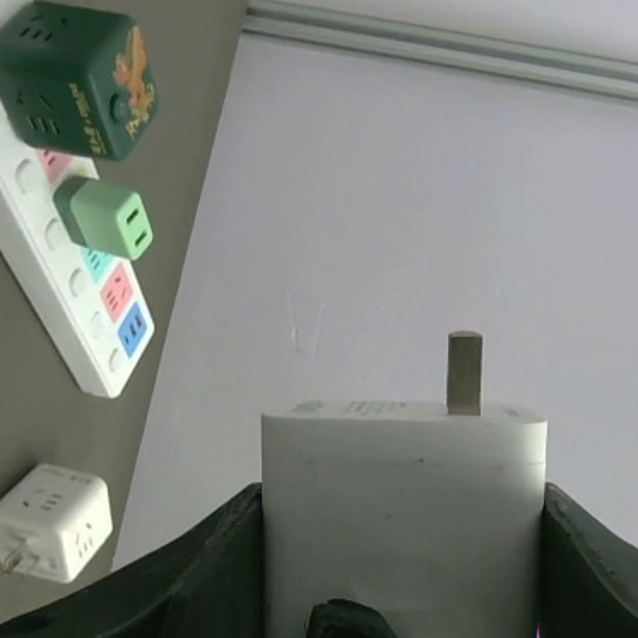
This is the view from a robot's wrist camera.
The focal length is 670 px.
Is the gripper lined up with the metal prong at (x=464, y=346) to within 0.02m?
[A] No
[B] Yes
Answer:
A
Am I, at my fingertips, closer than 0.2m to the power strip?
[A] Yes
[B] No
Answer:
B
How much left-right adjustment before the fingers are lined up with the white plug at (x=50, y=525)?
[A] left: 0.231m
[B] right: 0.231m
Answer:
A
